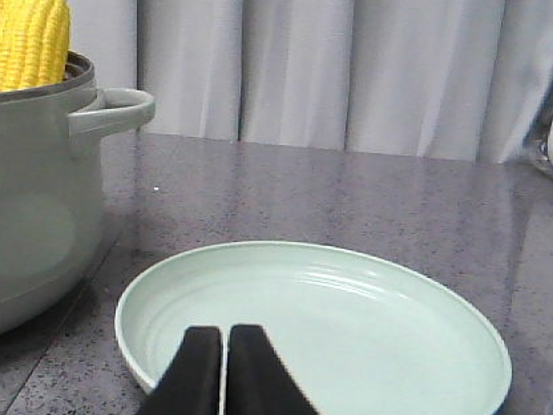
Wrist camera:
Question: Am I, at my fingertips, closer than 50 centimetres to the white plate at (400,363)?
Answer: yes

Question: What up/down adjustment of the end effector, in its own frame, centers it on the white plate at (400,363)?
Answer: down 12.7 centimetres

